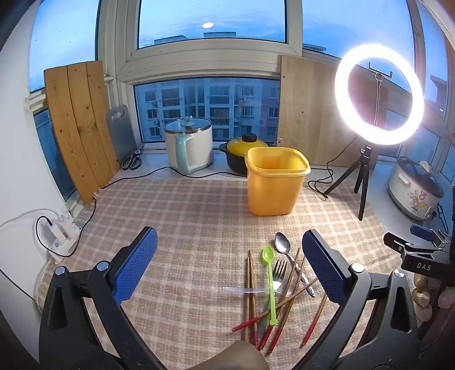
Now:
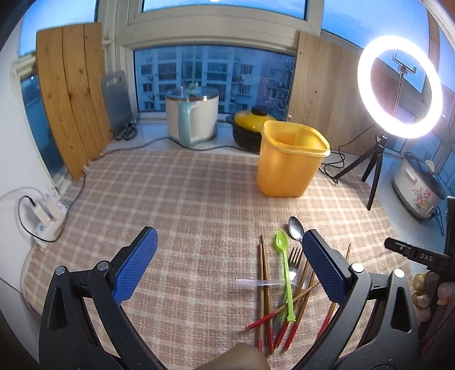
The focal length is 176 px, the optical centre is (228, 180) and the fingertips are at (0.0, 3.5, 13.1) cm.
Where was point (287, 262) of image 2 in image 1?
[271, 273]
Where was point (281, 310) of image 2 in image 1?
[265, 315]
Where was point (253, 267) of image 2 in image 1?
[241, 277]
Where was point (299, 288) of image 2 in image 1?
[283, 295]
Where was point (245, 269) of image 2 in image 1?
[234, 280]
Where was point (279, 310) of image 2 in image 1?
[262, 314]
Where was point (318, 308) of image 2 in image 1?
[303, 315]
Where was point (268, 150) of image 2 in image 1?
[251, 175]
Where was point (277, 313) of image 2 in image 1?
[261, 317]
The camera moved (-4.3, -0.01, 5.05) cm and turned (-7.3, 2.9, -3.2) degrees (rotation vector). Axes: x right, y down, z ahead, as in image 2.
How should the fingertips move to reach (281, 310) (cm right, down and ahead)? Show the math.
Same point in image 1: (265, 315)
Lens distortion: too large to triangulate
Depth ≈ 20.0 cm
Right of the camera ≈ 7.9 cm
Down from the camera ≈ 19.3 cm
Offset = (right, down, depth) - fingertips = (7.9, 19.3, 20.0) - (0.0, 3.5, 13.1) = (7.9, 15.8, 6.9) cm
Between the fingers? no
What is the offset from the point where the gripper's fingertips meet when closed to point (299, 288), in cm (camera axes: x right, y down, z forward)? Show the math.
Same point in image 1: (283, 295)
Lens distortion: too large to triangulate
Depth ≈ 23.3 cm
Right of the camera ≈ 11.8 cm
Down from the camera ≈ 17.8 cm
Offset = (right, down, depth) - fingertips = (11.8, 17.8, 23.3) - (0.0, 3.5, 13.1) = (11.8, 14.3, 10.2) cm
Between the fingers? no
